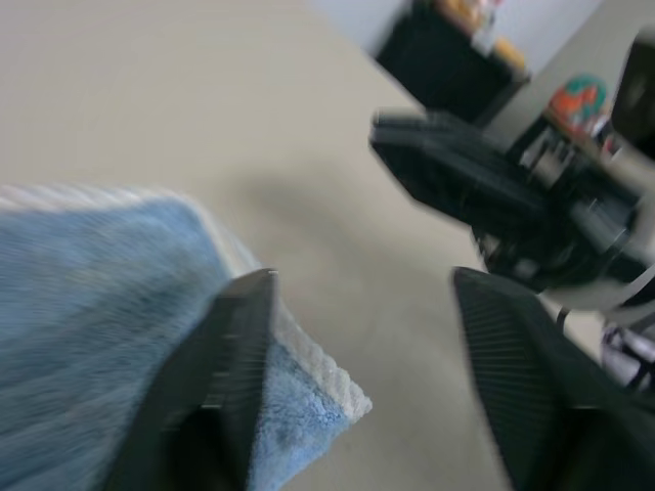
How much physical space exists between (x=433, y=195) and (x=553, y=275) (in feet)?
0.207

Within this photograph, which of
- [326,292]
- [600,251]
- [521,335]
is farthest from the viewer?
[326,292]

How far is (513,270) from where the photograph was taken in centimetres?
17.1

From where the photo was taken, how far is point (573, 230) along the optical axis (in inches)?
5.64

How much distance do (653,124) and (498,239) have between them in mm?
63

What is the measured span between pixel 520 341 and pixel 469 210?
0.288 ft

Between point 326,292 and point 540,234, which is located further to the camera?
point 326,292

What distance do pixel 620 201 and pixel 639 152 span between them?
1.9 cm

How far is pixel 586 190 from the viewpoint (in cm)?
14.3

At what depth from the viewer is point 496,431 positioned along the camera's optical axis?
0.253 ft

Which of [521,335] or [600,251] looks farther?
[600,251]

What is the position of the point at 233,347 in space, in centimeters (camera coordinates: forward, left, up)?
(6.8, 1.6, -1.7)

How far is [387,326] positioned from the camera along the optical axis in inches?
9.73

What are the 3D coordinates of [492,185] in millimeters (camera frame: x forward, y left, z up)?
(142, -58, 22)

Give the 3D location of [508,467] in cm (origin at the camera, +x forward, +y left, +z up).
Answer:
(7.3, -3.3, -4.1)

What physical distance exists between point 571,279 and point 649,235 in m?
0.034

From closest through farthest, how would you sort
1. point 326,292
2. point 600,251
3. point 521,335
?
1. point 521,335
2. point 600,251
3. point 326,292

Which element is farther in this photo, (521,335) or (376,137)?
(376,137)

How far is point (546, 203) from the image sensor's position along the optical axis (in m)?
0.148

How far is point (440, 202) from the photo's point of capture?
0.502 ft

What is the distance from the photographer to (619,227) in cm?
13.7

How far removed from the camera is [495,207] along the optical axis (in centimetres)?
14.7

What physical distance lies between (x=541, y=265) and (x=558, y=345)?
10.6 centimetres
